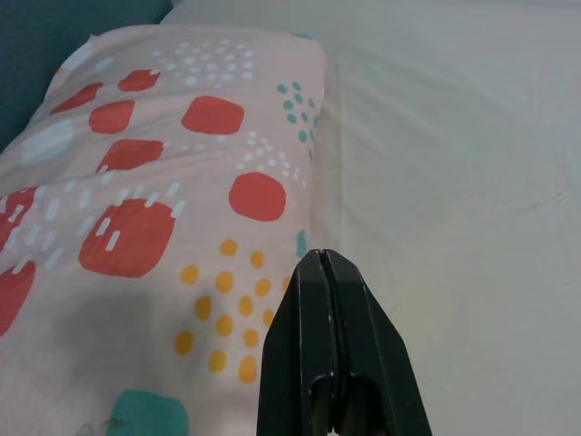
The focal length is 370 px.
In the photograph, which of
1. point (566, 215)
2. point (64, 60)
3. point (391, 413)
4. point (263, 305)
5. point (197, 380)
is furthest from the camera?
point (64, 60)

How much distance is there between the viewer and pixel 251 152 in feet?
1.157

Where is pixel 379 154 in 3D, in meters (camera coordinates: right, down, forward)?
(0.118, -0.080, 0.483)

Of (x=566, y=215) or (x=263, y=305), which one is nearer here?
(x=263, y=305)

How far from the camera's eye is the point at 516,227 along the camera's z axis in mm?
409

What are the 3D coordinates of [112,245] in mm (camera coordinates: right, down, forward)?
(-130, 22, 272)

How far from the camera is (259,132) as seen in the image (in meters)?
0.373

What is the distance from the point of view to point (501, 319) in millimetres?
347

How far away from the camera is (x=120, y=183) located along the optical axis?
30.3cm

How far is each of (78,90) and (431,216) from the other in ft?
1.391

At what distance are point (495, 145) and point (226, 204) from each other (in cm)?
38.2

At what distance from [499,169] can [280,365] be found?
484 millimetres

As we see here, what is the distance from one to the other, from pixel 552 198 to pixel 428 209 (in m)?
0.150

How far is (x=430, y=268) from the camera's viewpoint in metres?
0.384

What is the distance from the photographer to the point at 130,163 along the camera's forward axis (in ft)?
1.051

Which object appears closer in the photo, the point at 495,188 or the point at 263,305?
the point at 263,305

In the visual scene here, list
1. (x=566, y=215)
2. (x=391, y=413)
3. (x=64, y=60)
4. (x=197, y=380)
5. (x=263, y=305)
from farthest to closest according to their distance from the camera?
1. (x=64, y=60)
2. (x=566, y=215)
3. (x=263, y=305)
4. (x=197, y=380)
5. (x=391, y=413)

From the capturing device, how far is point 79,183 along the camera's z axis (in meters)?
0.302

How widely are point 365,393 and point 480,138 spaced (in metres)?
0.516

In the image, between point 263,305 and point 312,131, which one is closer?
point 263,305

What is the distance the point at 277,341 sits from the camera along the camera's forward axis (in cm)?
7.4

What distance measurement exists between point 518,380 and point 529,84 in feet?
1.531

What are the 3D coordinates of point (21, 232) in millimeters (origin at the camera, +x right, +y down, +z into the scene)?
(-202, 13, 279)
